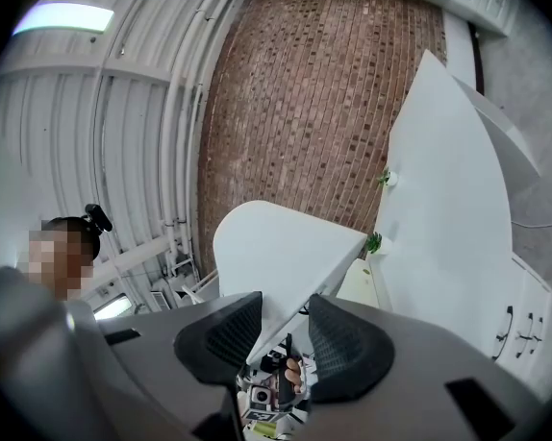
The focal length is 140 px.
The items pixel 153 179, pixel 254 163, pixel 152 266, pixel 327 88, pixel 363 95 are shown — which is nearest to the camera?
pixel 363 95

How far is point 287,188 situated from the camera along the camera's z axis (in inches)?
49.39

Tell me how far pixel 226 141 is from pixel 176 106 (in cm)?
70.7

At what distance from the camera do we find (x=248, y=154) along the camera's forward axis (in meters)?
1.314

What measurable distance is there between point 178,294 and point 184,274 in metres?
0.354

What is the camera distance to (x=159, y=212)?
1.722 metres

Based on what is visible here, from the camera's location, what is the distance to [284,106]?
1.039m

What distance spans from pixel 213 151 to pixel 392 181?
1.675m

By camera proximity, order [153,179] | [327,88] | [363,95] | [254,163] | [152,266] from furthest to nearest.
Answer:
[152,266]
[153,179]
[254,163]
[327,88]
[363,95]

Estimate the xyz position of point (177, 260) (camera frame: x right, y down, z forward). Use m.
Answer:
(-1.455, 0.589, 1.886)

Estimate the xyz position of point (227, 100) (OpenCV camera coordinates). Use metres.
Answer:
(-0.520, -1.251, 1.231)

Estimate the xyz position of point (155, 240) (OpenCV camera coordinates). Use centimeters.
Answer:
(-166.6, 27.4, 168.5)

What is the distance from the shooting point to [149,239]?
5.446 ft

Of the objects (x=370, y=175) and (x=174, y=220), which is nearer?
(x=370, y=175)

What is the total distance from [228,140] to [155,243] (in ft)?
5.326

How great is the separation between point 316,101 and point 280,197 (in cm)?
86.5

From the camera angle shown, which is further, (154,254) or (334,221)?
(154,254)

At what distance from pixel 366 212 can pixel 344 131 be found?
653 mm

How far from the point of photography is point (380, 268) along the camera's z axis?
42.9cm

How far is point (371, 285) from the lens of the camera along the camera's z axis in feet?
1.345

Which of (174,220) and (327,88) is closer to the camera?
(327,88)

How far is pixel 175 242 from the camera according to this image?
5.443 ft

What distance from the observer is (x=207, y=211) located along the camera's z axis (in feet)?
5.936
